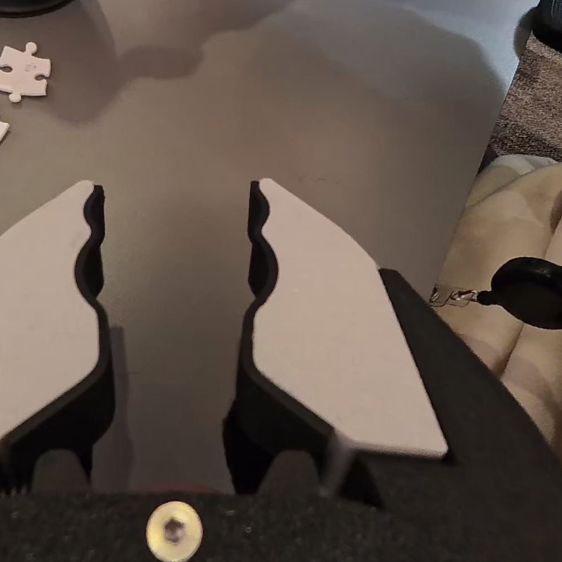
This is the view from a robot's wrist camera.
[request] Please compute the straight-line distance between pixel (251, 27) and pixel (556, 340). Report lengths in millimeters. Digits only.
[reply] 236
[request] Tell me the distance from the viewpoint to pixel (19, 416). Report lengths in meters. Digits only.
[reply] 0.061
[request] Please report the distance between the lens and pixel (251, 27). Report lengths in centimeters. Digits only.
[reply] 26.7
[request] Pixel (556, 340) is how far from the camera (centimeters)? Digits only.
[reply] 26.4
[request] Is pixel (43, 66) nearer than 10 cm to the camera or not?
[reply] Nope
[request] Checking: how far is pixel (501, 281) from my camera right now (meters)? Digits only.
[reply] 0.225
